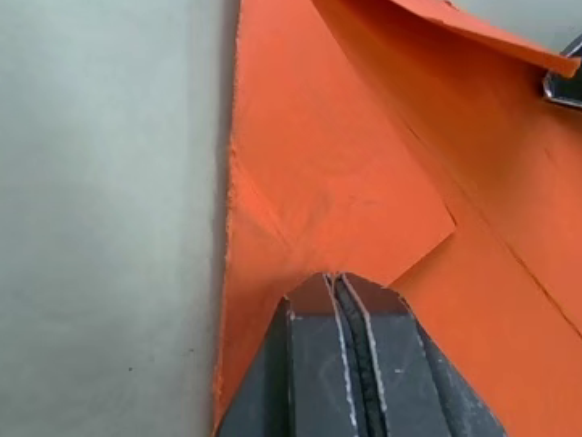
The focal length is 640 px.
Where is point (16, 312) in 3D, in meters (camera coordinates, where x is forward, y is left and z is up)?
(0.081, 0.035, -0.012)

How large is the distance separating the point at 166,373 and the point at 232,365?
11 mm

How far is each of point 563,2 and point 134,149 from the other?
5.90 inches

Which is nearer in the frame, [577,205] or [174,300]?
[174,300]

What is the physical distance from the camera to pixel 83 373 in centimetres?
8.1

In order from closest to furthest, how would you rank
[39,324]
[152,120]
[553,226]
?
[39,324], [152,120], [553,226]

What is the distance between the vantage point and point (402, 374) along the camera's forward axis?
0.07 metres

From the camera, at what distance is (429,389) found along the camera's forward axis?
0.215 feet

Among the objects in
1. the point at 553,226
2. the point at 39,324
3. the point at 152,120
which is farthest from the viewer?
the point at 553,226

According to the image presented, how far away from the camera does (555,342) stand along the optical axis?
0.13 metres

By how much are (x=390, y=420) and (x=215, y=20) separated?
0.08 metres

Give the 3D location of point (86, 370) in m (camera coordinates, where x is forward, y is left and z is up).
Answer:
(0.082, 0.027, -0.020)

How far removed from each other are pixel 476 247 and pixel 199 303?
6.1 centimetres

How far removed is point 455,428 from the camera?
63 mm

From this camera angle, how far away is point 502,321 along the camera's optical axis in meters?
0.12

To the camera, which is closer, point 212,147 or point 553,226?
point 212,147

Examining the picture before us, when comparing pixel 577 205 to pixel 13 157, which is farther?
pixel 577 205

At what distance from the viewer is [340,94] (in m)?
0.12

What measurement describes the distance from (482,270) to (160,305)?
0.07m

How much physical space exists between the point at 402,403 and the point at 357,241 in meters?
0.05

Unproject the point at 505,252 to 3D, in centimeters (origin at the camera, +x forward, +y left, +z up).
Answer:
(13.1, -4.4, -0.7)

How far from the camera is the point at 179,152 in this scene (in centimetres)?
10.2

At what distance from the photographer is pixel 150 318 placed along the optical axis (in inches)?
3.49
